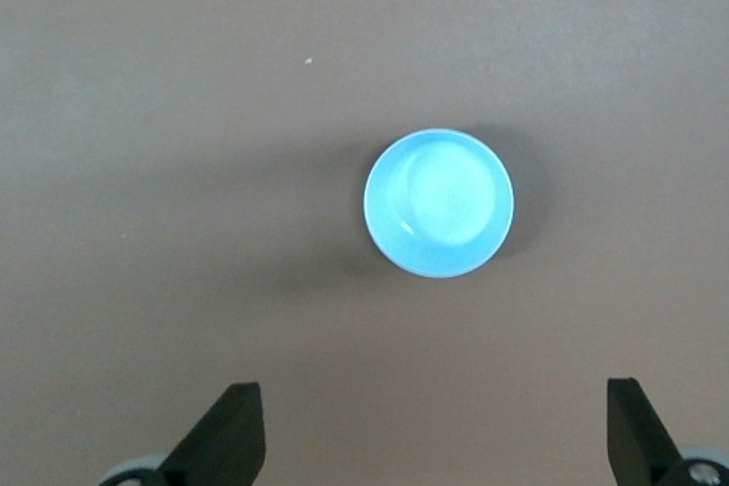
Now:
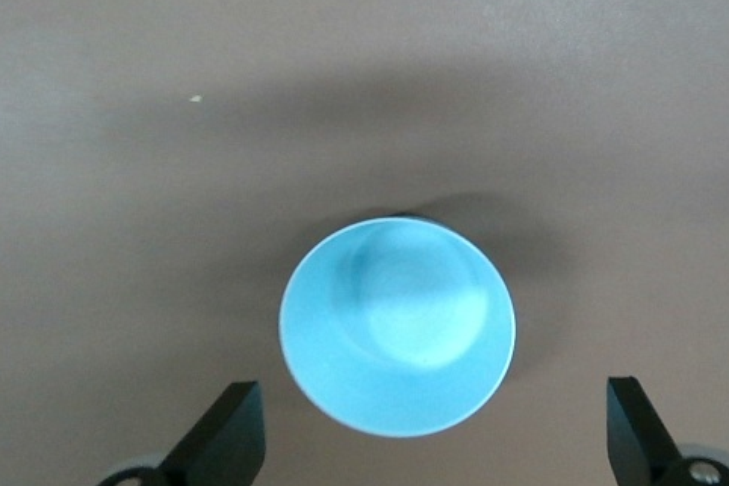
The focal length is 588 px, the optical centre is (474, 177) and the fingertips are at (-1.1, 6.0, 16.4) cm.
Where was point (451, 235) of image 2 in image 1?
[476, 143]
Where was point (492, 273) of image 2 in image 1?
[505, 178]
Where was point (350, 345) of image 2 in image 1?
[402, 221]
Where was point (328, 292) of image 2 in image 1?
[392, 178]
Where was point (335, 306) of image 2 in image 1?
[393, 192]
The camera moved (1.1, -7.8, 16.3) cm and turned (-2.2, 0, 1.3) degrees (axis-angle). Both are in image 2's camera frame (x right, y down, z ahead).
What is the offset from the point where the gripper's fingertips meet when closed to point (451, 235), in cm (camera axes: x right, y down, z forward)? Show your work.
In image 1: (476, 143)
Lens distortion: small
Corrected for the turn = (476, 143) rotated by (2.2, 0, -1.3) degrees = (475, 120)
Parallax in y = 120 - 235 = -115 px
Pixels from centre = 120 - 177 = -57 px
Depth = (focal length * move down - pixels from centre * move ahead) / parallax = (588 * (-7.8) - (-57) * 16.3) / (-115) = (-4586.4 - (-929.1)) / (-115) = -3657.3 / (-115) = 31.8 cm
Right of the camera = (x - centre x) * depth / focal length = (451 - 474) * 31.8 / 588 = -1.2 cm
Down from the camera = (y - centre y) * depth / focal length = (235 - 177) * 31.8 / 588 = 3.1 cm
From the fingertips = (right, down, depth) - fingertips = (-1.2, 3.1, 31.8) - (-1.1, 6.0, 16.4) = (-0.1, -2.9, 15.4) cm
Between the fingers? no
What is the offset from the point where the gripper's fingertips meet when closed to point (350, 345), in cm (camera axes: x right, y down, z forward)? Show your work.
In image 1: (402, 221)
Lens distortion: small
Corrected for the turn = (402, 221) rotated by (2.2, 0, -1.3) degrees = (403, 200)
Parallax in y = 200 - 345 = -145 px
Pixels from centre = 200 - 177 = 23 px
Depth = (focal length * move down - pixels from centre * move ahead) / parallax = (588 * (-7.8) - 23 * 16.3) / (-145) = (-4586.4 - 374.9) / (-145) = -4961.3 / (-145) = 34.2 cm
Right of the camera = (x - centre x) * depth / focal length = (350 - 474) * 34.2 / 588 = -7.2 cm
Down from the camera = (y - centre y) * depth / focal length = (345 - 177) * 34.2 / 588 = 9.8 cm
From the fingertips = (right, down, depth) - fingertips = (-7.2, 9.8, 34.2) - (-1.1, 6.0, 16.4) = (-6.1, 3.8, 17.8) cm
Between the fingers? no
